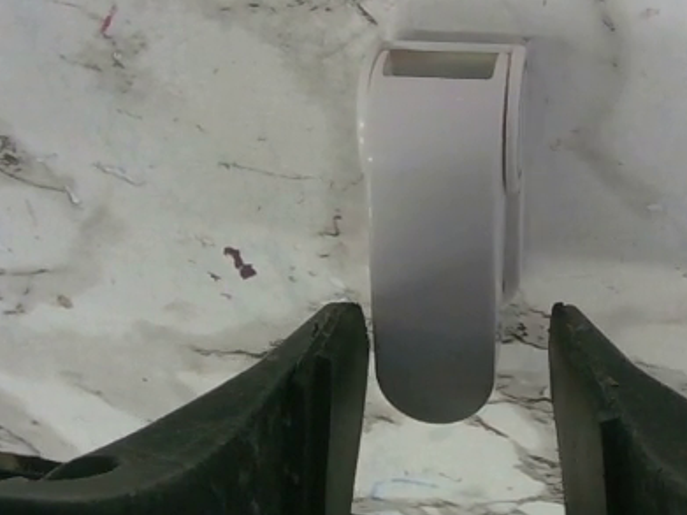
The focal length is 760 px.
How much more distant than pixel [243, 438] is pixel [462, 498]? Report lengths in centimeters. Spell it out. Answer: Fourteen centimetres.
How far does pixel [86, 505] lie from the point of view of this shot? Report lengths in centimeters. Spell it out. Answer: Five centimetres.
Compute the depth of pixel [225, 508] in camera coordinates. Report lengths in centimeters. Spell it out. Answer: Seven centimetres.
What's the camera depth reading for pixel [104, 183]? Report lengths in centimeters. Spell it out. Answer: Eighteen centimetres.
From where this photo was taken, how far away is pixel [417, 122]? Report lengths in centimeters. Spell it out. Answer: Twelve centimetres.
depth from camera for pixel [612, 246]
Report lengths in centimeters. Spell it out. Answer: Sixteen centimetres.
